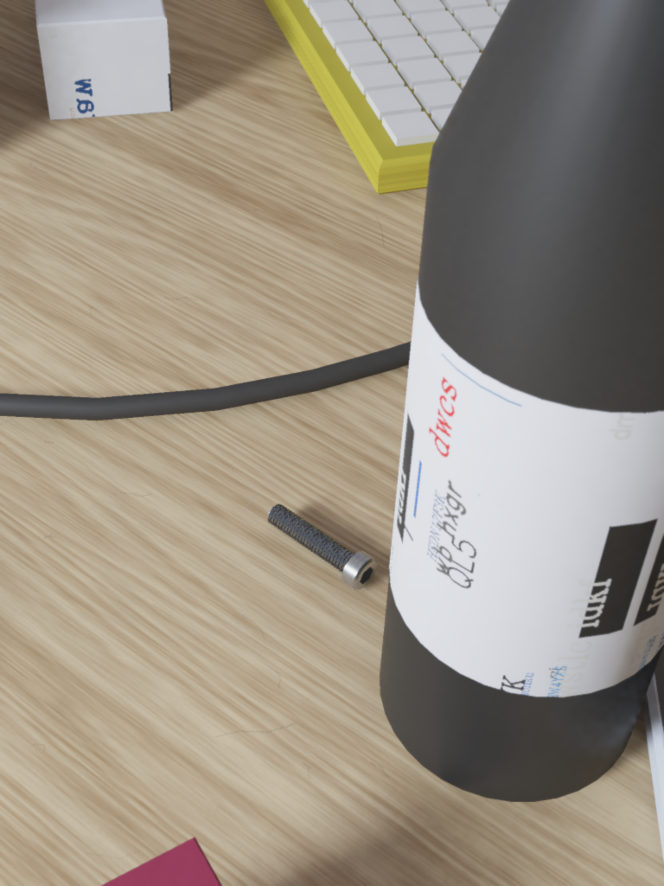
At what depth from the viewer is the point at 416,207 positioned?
43.2 centimetres

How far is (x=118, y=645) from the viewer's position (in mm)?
293

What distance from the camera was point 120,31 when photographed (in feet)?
1.467

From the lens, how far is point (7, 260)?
40.2 cm

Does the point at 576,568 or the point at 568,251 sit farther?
the point at 576,568

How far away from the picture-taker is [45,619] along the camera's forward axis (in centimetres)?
29.8

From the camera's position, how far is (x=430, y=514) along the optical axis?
0.223 meters

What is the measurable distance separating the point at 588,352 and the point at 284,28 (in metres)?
0.379

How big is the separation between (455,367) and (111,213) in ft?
0.837

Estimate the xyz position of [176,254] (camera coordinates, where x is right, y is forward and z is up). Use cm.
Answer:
(-5.2, 40.7, 6.3)

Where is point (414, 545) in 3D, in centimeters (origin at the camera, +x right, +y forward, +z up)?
(1.6, 23.3, -2.0)

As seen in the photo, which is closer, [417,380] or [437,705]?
[417,380]

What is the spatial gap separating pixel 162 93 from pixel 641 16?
0.337 m

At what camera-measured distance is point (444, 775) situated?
0.879ft

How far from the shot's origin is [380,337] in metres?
0.379

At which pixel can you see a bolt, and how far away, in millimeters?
(325,547), 308 millimeters

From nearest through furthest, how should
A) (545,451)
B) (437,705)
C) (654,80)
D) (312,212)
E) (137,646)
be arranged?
(654,80)
(545,451)
(437,705)
(137,646)
(312,212)

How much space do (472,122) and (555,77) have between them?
0.017 m
